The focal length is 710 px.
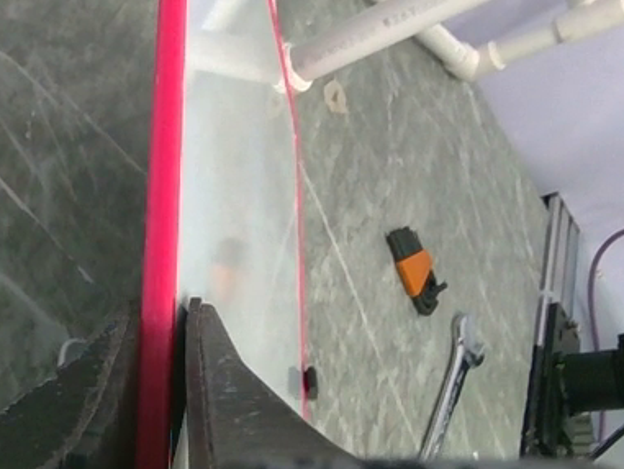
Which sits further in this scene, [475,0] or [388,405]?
[388,405]

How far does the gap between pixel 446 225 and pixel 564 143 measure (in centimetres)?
33.4

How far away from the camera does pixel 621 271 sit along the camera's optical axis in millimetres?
1063

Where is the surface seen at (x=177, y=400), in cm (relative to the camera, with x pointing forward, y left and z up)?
(12.1, 2.3, -2.9)

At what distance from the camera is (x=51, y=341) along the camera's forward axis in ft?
1.04

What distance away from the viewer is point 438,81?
78.1 centimetres

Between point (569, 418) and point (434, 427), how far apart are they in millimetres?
269

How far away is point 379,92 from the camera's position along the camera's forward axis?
66.5cm

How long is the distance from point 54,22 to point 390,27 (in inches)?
7.48

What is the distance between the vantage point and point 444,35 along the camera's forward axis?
2.496 ft

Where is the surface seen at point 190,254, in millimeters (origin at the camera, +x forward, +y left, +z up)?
(141, 25, -4)

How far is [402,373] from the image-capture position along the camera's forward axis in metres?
0.57

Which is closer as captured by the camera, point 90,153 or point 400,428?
point 90,153

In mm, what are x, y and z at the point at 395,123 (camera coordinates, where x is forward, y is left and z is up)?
(673, -74, 102)

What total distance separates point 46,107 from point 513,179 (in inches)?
26.06

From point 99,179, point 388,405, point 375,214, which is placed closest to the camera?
point 99,179

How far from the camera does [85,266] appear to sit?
0.35 meters

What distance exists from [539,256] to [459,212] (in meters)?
0.20

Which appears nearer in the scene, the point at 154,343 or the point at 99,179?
the point at 154,343

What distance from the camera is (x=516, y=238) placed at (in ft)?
2.80

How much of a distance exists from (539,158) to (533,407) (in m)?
0.35

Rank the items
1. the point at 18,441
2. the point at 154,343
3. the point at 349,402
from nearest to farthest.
1. the point at 18,441
2. the point at 154,343
3. the point at 349,402

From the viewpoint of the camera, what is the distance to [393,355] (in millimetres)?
568
